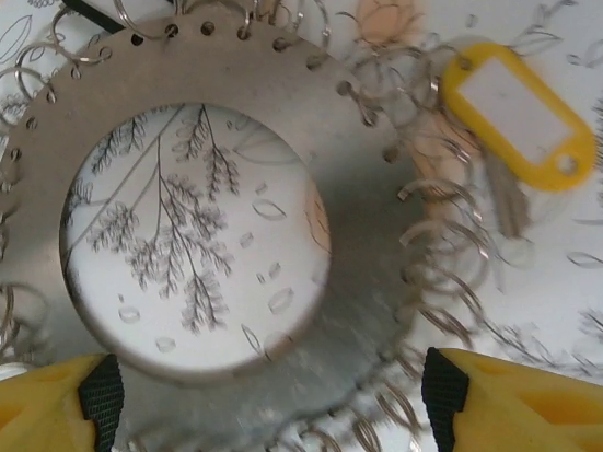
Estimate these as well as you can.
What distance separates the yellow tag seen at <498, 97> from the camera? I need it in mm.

118mm.

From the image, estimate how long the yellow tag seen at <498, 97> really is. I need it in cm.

4.8cm.

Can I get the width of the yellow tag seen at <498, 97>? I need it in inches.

0.9in.

